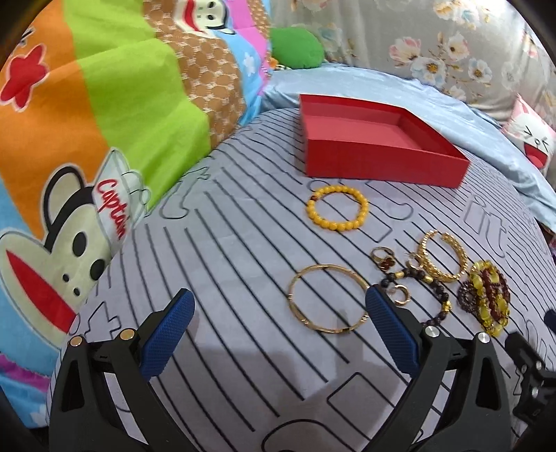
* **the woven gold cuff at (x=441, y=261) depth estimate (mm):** 157
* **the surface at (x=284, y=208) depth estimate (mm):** 208
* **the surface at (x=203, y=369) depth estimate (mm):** 109
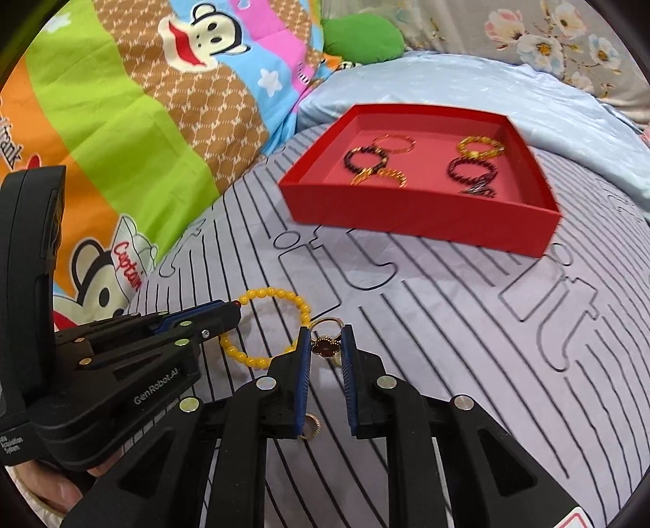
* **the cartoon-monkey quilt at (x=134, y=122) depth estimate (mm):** 223
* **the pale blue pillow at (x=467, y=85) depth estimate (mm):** 377
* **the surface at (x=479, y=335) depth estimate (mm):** 141
